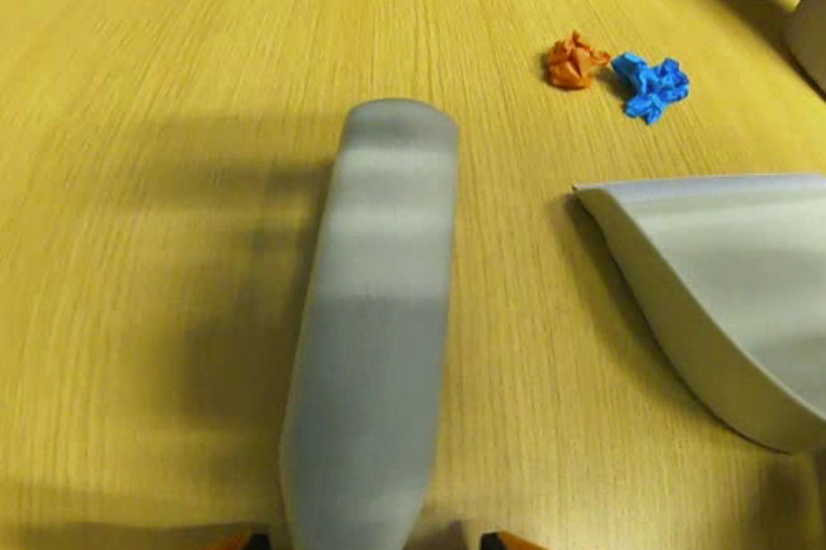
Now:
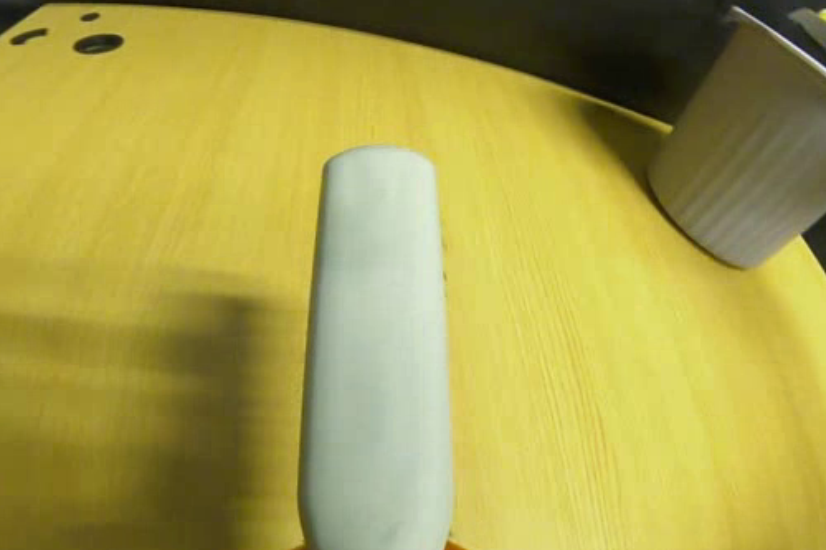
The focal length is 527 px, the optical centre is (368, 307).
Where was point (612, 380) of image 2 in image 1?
hidden
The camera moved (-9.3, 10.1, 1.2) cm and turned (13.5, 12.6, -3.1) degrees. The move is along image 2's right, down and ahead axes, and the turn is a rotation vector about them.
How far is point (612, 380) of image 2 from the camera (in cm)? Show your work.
Match in image 1: hidden, so can't triangulate
Depth by eye ≈ 33.1 cm
